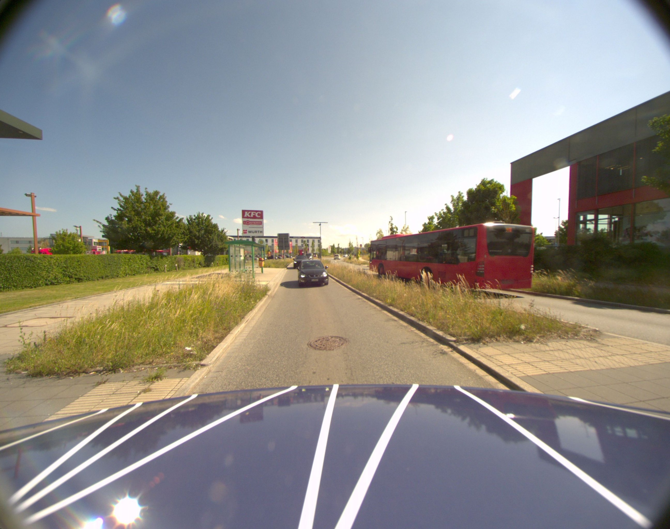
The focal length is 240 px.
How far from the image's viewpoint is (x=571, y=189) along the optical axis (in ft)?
71.7

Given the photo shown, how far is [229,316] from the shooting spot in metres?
5.74

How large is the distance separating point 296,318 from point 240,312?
4.98ft

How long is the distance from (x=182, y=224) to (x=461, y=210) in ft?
81.6

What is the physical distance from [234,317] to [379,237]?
49317mm

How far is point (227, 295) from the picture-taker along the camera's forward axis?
7058 millimetres

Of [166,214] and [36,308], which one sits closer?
[36,308]

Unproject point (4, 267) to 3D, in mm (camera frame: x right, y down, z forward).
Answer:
(-12429, 23, 8818)

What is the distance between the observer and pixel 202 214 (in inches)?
1097

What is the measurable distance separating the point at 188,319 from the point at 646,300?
1289 cm

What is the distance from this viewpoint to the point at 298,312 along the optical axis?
24.6ft

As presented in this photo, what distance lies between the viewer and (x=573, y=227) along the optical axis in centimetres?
2170

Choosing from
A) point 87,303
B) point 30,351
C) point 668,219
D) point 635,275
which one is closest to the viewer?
point 30,351

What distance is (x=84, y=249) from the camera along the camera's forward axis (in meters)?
31.8

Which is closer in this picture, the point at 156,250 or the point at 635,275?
the point at 635,275

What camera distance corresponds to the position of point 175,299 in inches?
292

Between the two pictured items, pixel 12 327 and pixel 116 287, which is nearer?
pixel 12 327

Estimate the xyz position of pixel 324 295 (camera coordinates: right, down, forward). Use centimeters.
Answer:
(-56, 128, 1068)

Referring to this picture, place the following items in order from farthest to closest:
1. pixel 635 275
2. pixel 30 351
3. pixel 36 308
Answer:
pixel 635 275 > pixel 36 308 > pixel 30 351

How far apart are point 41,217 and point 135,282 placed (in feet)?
27.4

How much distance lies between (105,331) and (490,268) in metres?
10.4

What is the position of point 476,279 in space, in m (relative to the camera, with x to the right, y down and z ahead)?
(5.23, 0.48, 8.81)

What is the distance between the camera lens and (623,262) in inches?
540
